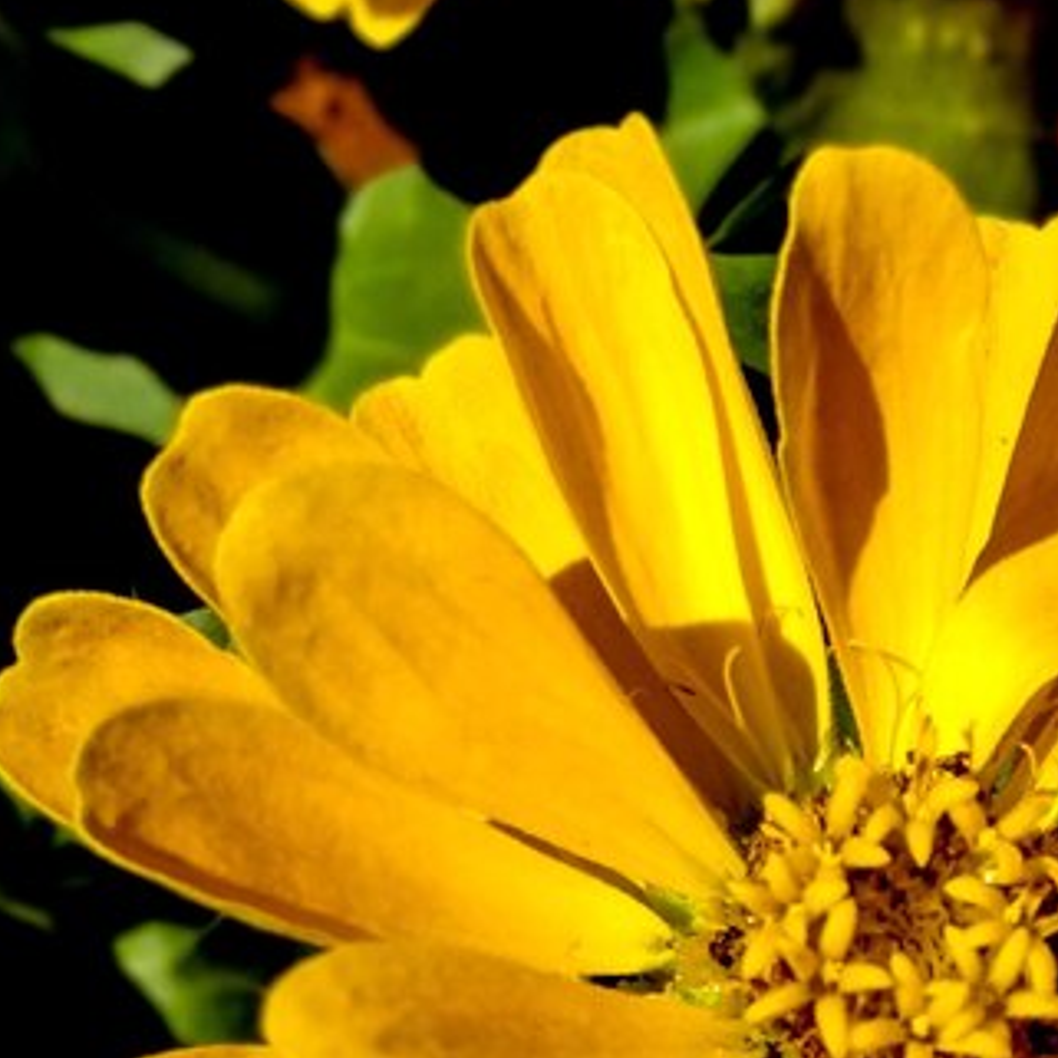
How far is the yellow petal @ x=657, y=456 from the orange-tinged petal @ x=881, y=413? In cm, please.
1.0cm

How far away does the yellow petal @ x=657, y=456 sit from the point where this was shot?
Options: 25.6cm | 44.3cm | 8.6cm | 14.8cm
14.8cm

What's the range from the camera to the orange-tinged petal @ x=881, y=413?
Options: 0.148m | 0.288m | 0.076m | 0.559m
0.148m

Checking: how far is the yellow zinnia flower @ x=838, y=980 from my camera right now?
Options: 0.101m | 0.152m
0.152m

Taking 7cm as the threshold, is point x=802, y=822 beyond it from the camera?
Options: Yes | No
Yes

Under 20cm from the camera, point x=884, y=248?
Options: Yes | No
Yes

